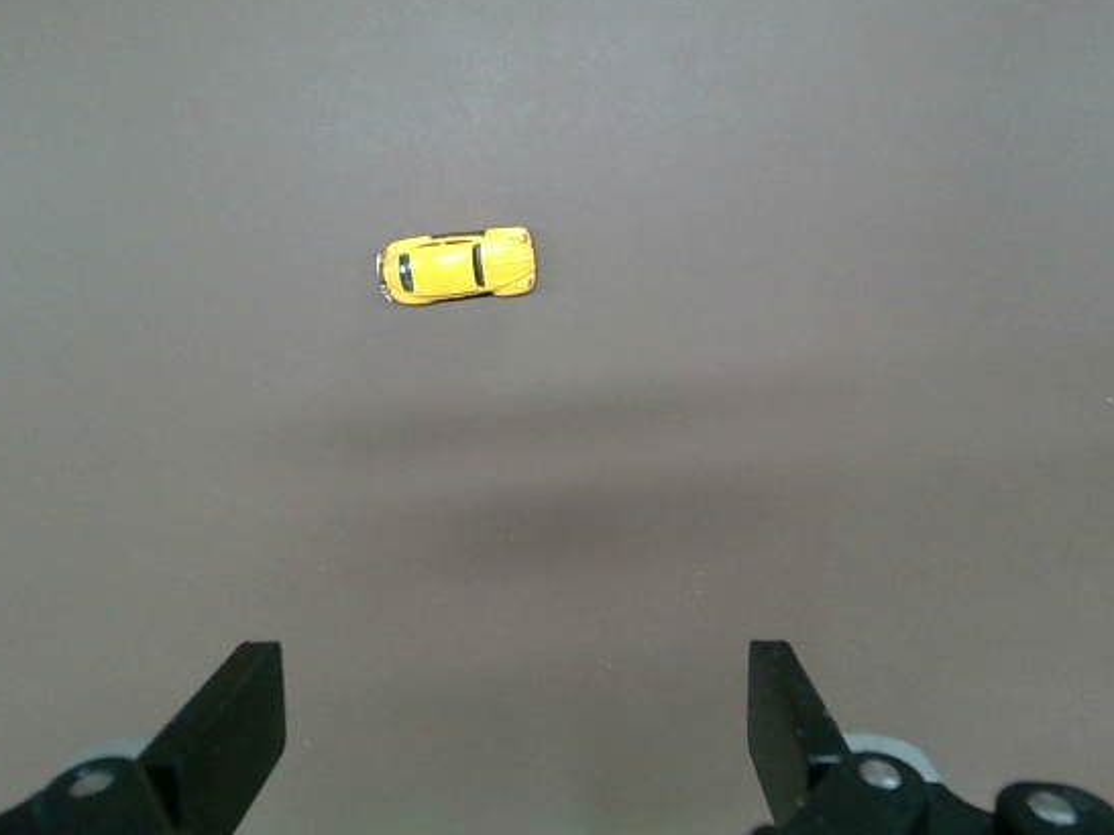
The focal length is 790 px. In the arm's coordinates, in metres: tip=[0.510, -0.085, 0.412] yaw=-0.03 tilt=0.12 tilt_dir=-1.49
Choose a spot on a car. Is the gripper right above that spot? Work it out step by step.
Car: pixel (451, 265)
Going straight down, the gripper lands at: (546, 322)
Offset right in the picture ≈ -0.063 m
Offset up in the picture ≈ 0.045 m
Picture right, in the arm's axes = (cos(yaw), sin(yaw)) = (cos(-0.03), sin(-0.03)) = (1.000, -0.030)
Picture up, in the arm's axes = (-sin(yaw), cos(yaw)) = (0.030, 1.000)
Move = offset right * picture right + offset up * picture up = -0.063 * (1.000, -0.030) + 0.045 * (0.030, 1.000) = (-0.062, 0.047) m
Goal = tip + move = (0.510, -0.085) + (-0.062, 0.047) = (0.448, -0.038) m
Length of the move = sqrt((-0.062)^2 + 0.047^2) = 0.078 m
Lined up (within 0.02 m)? 0.078 >= 0.02, so no
